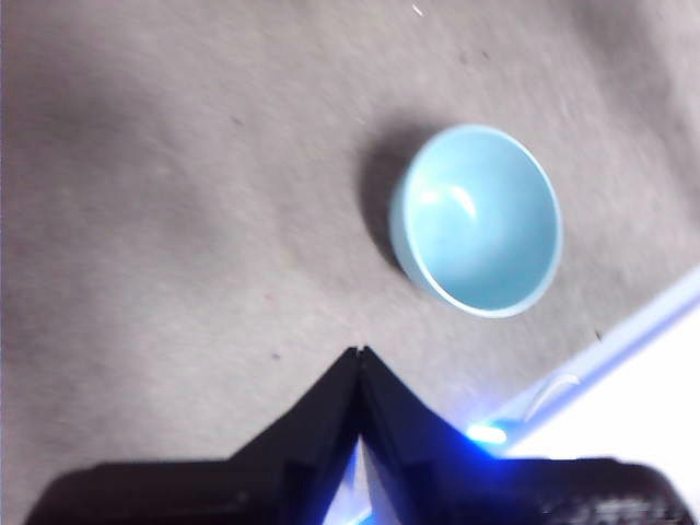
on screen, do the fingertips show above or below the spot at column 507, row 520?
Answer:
Above
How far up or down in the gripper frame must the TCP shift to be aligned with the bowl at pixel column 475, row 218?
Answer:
Down 2.4 cm
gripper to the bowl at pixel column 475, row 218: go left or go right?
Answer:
Right
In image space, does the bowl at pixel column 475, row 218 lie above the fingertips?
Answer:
Yes
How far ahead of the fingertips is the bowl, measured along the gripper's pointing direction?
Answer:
Roughly 24.3 cm
